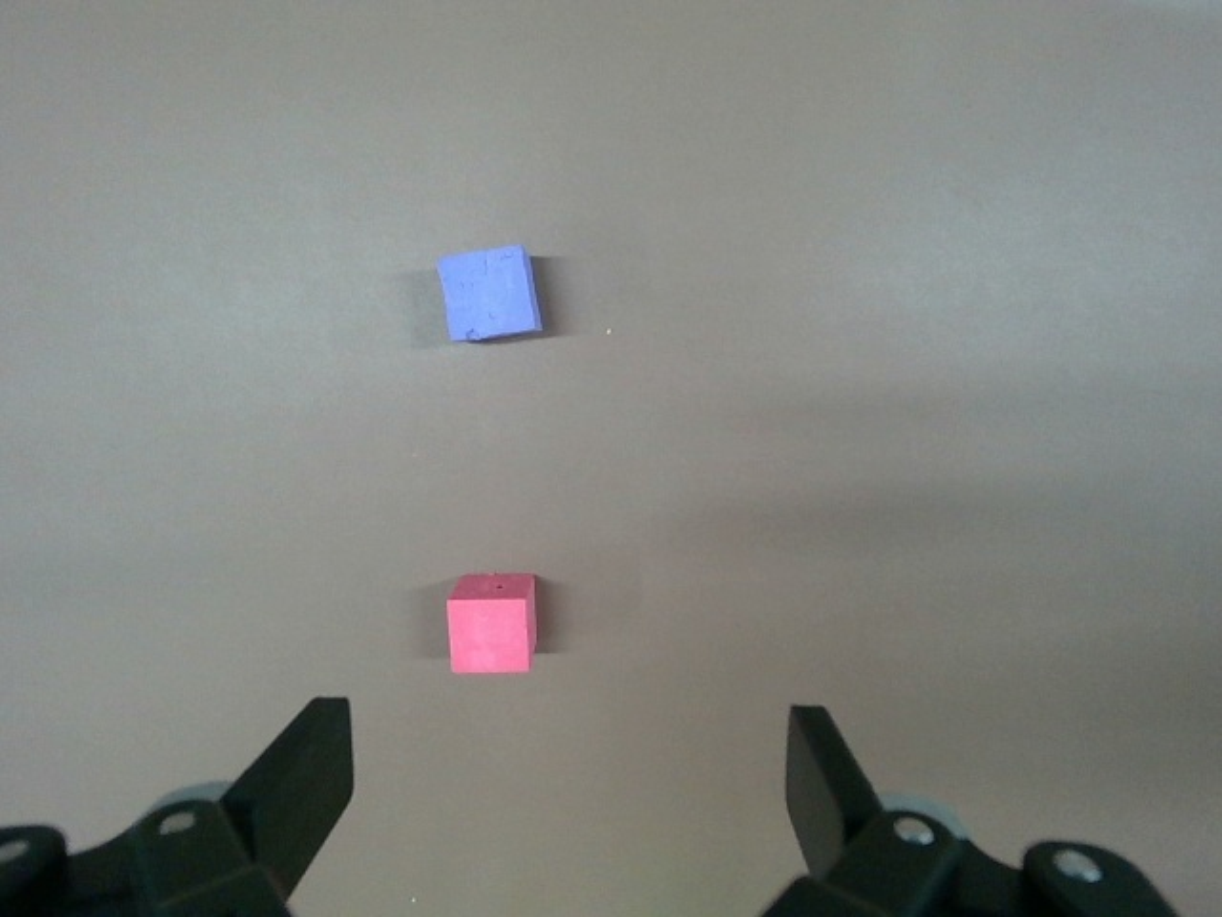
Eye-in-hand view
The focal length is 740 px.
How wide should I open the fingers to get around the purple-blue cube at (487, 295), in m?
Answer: 0.066 m.
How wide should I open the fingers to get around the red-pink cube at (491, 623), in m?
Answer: 0.068 m.
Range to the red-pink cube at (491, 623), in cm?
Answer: 56.1 cm.
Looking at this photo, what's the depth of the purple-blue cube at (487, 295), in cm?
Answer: 51.6 cm.
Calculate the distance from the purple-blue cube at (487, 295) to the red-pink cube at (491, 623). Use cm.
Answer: 24.3 cm.
